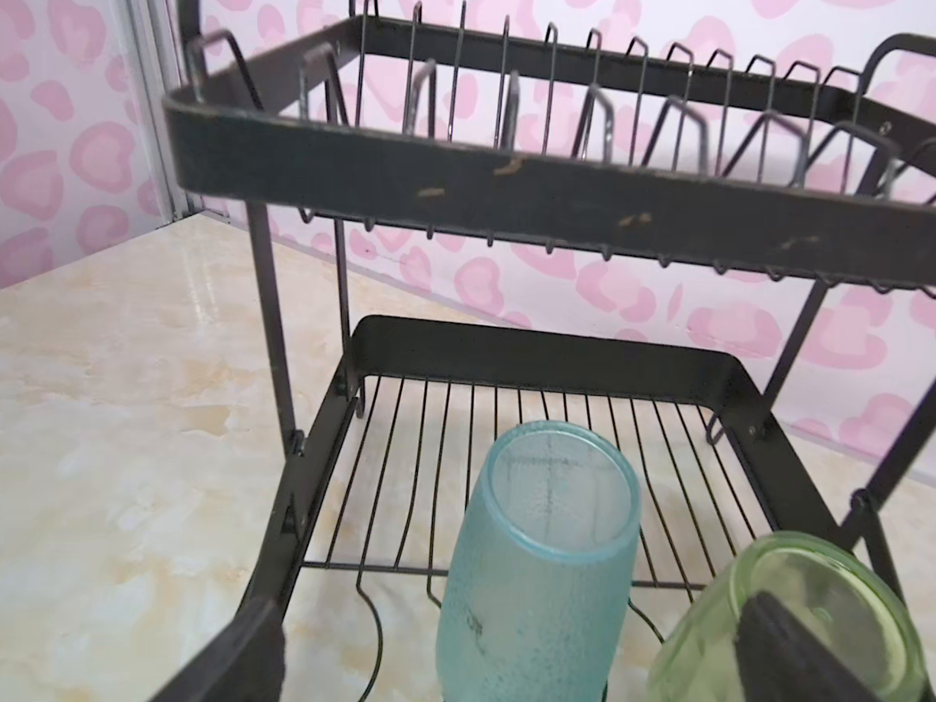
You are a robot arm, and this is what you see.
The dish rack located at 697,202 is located 0.09 metres from the end effector's fingertips.
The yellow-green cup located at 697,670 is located 0.15 metres from the end effector's fingertips.
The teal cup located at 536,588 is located 0.09 metres from the end effector's fingertips.
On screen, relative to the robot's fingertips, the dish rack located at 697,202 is higher.
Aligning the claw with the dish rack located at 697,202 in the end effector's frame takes 0.04 metres right and 0.06 metres up.
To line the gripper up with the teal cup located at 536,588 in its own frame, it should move 0.01 metres right and 0.06 metres down.
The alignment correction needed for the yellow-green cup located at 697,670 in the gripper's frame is 0.07 metres right and 0.12 metres down.
